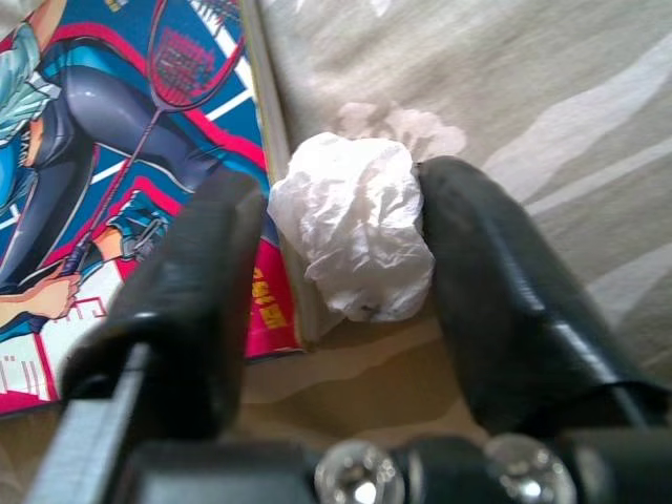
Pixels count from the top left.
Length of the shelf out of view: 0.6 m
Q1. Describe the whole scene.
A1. Two black gripper fingers are on either side of a crumpled white wad that looks like thin paper or plastic. To the left is a colorful illustrated cover showing part of a cartoon figure with a racket. Everything is above a beige and gray patterned surface.

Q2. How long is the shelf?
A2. 0.6 m

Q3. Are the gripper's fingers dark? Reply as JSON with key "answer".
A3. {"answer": "yes"}

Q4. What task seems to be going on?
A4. The gripper seems to be picking up or holding a crumpled white wad.

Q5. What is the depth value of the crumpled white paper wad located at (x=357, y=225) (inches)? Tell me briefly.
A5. That's 3.6 in.

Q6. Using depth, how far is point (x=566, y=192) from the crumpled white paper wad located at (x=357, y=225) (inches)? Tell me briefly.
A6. approx 1.9 in

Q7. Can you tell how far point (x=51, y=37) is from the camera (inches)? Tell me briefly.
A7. Roughly 6.3 in.

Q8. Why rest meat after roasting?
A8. Resting helps the meat keep more of its juices when it is cut.

